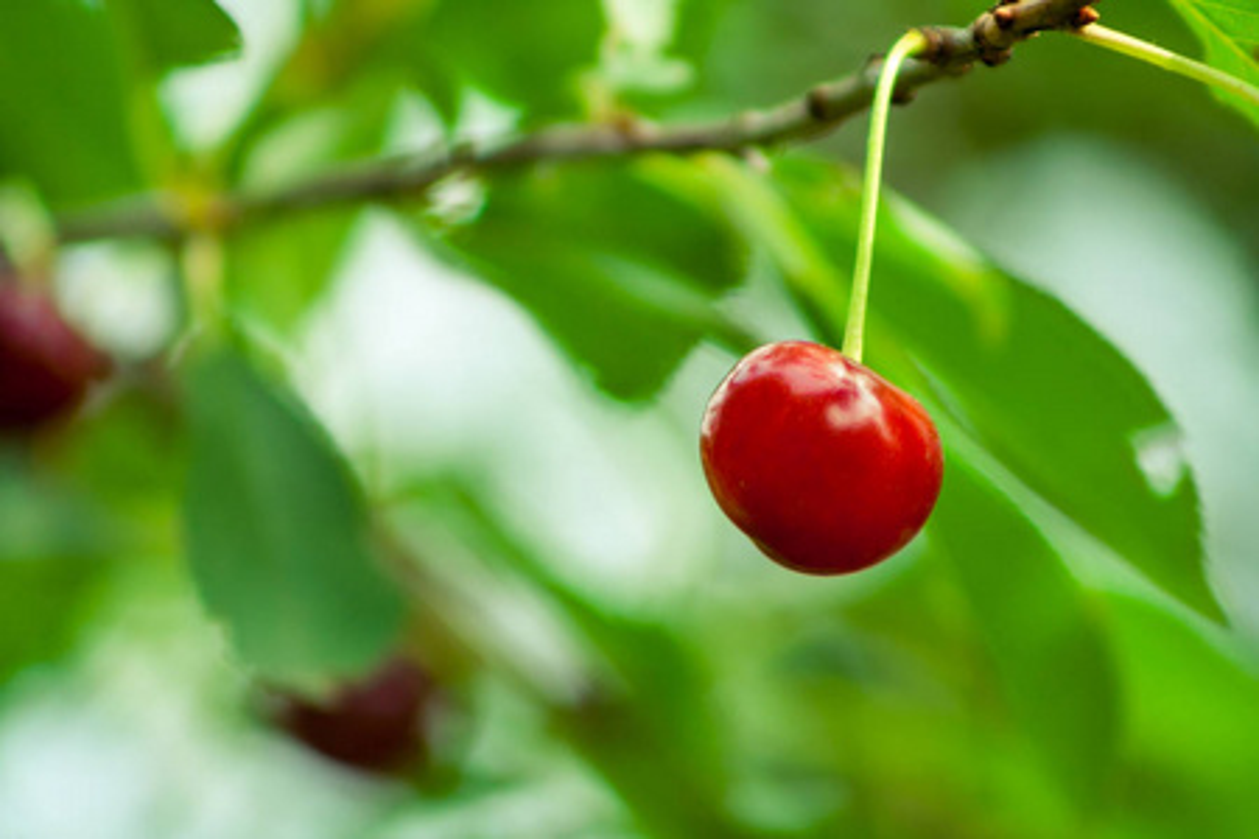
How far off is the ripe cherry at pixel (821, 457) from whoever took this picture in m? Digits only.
0.181

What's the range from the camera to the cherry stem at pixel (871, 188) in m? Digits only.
0.190

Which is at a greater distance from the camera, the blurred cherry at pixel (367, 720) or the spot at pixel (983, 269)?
blurred cherry at pixel (367, 720)

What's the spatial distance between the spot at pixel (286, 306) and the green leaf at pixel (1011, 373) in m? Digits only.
0.123

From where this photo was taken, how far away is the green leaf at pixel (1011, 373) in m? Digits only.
0.222

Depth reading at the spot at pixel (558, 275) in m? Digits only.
0.249

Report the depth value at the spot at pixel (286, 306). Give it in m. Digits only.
0.317

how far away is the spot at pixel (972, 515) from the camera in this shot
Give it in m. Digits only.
0.224

